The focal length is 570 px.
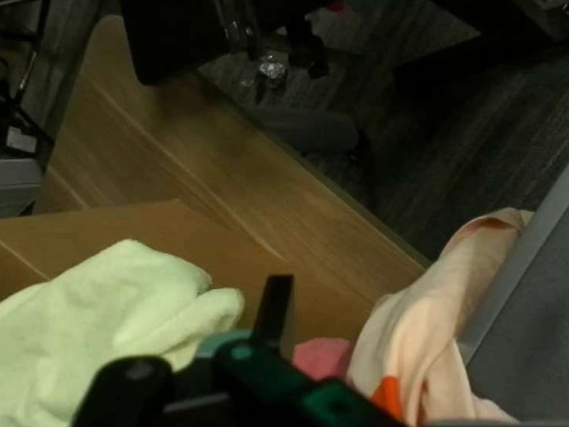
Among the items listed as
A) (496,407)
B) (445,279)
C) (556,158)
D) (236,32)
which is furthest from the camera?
(556,158)

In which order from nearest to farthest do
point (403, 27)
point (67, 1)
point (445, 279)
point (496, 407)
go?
point (496, 407), point (445, 279), point (403, 27), point (67, 1)

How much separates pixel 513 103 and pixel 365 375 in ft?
3.545

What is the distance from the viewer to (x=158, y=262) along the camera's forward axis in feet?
1.480

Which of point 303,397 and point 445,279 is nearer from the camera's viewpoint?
point 303,397

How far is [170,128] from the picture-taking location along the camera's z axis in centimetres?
77.7

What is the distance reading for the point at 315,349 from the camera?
1.333ft

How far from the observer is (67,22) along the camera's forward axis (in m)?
2.045

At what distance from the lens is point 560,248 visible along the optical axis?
0.188 meters

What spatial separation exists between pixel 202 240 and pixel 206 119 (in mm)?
161

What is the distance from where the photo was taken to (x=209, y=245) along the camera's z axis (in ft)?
2.213

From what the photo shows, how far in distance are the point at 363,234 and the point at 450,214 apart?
728mm

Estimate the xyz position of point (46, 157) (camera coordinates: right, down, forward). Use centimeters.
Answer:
(-86.9, -20.4, 219.8)

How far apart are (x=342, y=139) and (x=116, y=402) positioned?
1.231 metres

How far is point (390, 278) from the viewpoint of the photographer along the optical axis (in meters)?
0.606

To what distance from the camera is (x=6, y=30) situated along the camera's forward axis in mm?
2059

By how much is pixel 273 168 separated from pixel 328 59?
143 mm

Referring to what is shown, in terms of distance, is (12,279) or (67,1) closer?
(12,279)

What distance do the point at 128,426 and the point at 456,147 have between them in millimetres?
1252

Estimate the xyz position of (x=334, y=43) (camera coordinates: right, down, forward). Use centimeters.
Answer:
(12.6, -42.7, 142.4)

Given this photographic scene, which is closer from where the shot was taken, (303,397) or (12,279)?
(303,397)

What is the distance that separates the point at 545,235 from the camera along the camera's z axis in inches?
7.52

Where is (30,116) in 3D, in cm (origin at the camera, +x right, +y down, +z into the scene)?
(-93.6, -36.2, 222.8)
